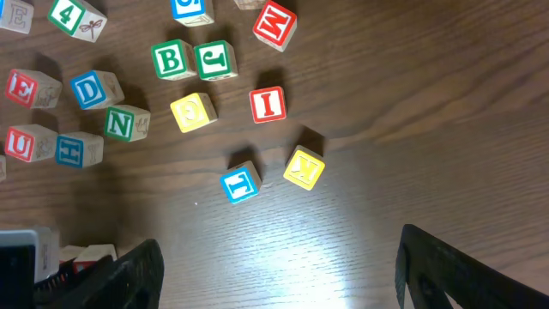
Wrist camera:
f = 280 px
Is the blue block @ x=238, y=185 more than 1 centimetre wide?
yep
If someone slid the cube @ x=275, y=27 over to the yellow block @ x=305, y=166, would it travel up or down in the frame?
down
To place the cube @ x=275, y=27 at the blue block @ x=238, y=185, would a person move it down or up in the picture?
down
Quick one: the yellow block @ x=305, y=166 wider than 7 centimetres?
nope
